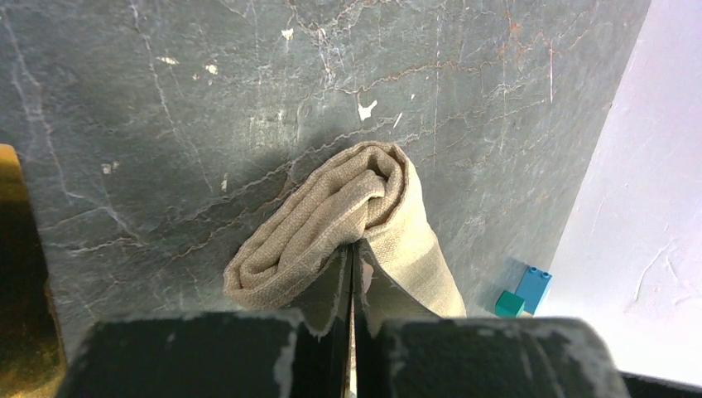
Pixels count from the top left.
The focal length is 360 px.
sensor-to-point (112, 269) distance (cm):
9.1
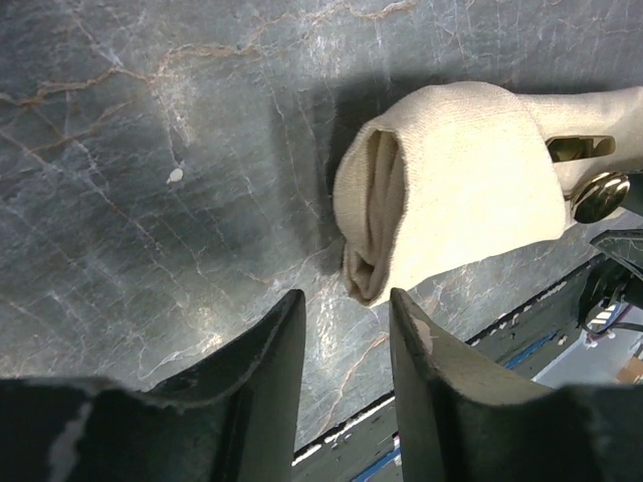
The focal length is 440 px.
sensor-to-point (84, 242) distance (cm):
11.9
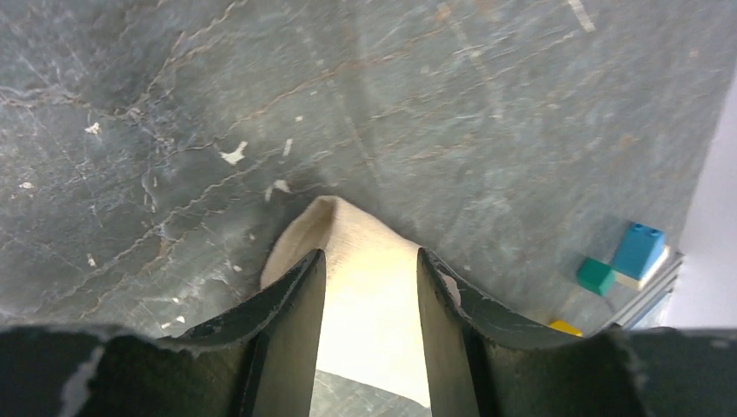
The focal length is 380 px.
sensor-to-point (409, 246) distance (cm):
20.2
